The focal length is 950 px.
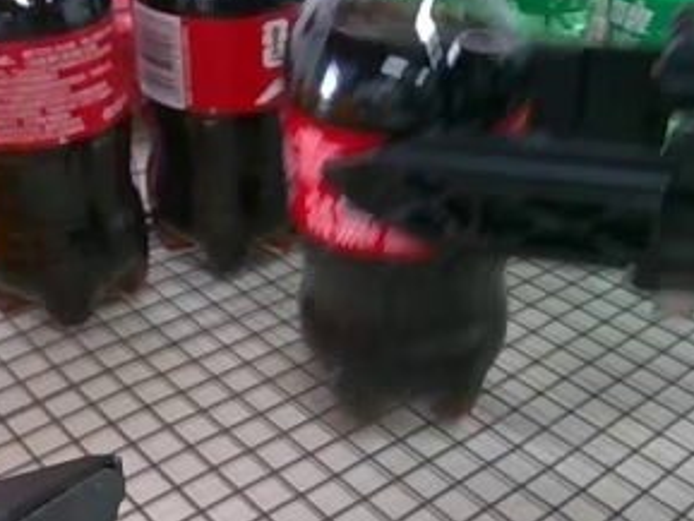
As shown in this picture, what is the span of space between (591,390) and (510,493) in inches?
2.38

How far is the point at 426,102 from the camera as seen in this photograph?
0.228 meters

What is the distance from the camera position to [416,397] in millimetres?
279

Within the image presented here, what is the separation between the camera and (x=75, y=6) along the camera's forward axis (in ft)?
0.938

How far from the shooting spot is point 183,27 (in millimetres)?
310

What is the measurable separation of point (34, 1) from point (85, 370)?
0.377 feet

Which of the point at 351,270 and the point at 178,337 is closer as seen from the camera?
the point at 351,270

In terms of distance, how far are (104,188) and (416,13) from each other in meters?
0.130

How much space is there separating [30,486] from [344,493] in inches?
7.41

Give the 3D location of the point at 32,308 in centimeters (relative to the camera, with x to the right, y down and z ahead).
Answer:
(-10.9, 1.7, 32.7)

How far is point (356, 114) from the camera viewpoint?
0.752 feet

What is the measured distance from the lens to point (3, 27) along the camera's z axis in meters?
0.276

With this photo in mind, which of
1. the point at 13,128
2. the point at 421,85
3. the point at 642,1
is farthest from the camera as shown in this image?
the point at 642,1

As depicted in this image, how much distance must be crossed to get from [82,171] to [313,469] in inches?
4.65

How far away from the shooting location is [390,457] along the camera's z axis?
0.919 feet

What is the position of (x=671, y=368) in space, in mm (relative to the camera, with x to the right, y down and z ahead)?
(110, 37, 321)

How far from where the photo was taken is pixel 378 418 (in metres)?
0.291

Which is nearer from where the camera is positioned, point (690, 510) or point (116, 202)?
point (690, 510)

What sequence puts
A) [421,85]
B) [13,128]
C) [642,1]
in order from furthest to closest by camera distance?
[642,1], [13,128], [421,85]

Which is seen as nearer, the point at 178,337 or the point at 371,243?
the point at 371,243

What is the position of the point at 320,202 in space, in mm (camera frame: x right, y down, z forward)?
(-7, -14, 243)

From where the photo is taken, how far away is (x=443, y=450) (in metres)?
0.283
